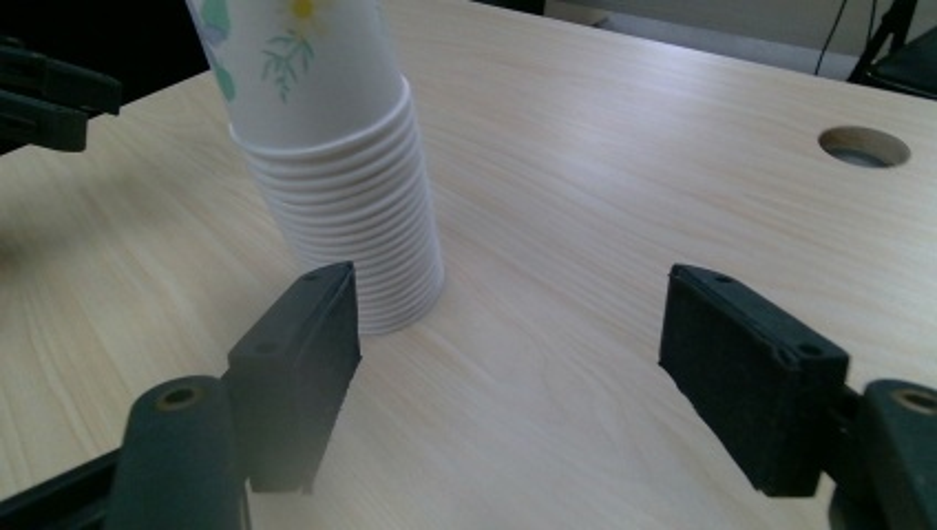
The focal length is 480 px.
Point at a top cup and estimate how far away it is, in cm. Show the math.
Location: (297, 51)
Opposite edges: (217, 75), (401, 75)
Size in the image = 401 - 217 = 184 px
Physical size ≈ 6.2 cm
Depth = focal length · physical size / size in the image = 480 · 6.2 / 184 = 16.2 cm
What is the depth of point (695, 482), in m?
0.181
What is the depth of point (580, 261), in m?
0.265
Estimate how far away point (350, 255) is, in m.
0.205
